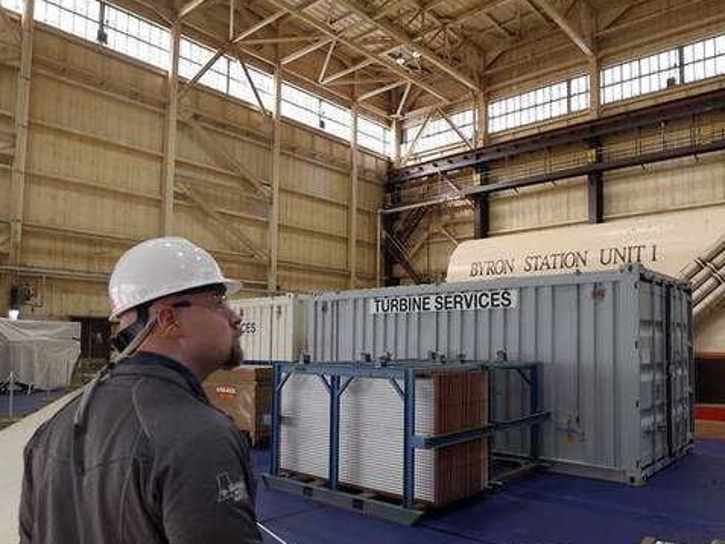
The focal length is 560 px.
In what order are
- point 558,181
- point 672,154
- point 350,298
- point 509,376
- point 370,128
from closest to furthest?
1. point 509,376
2. point 350,298
3. point 672,154
4. point 558,181
5. point 370,128

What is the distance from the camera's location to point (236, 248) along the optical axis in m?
23.2

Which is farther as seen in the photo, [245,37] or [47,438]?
[245,37]

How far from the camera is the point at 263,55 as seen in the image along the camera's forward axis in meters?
24.6

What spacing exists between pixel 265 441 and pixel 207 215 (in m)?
14.2

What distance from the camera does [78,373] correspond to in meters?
19.4

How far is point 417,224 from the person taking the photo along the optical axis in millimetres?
26901

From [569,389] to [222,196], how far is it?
18.2m

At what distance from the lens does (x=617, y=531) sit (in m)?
4.90

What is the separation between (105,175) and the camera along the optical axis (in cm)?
2046

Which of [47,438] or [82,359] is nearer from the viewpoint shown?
[47,438]

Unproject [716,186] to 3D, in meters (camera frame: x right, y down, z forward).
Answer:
(11.61, -2.86, 16.85)

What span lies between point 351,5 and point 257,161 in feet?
26.9

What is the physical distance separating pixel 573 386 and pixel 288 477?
3938 millimetres

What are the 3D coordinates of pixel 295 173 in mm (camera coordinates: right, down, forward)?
(-2661, -4142, 25247)

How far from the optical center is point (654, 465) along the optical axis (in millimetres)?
6914

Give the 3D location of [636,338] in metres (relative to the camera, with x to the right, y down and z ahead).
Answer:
(3.53, 0.85, 6.68)

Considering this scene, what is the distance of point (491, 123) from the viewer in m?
24.5

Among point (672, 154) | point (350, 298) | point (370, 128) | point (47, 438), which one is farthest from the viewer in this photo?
point (370, 128)

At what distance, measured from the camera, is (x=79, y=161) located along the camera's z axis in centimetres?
2002

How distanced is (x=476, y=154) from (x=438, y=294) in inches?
614

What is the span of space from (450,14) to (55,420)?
2273 centimetres

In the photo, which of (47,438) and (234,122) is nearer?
(47,438)
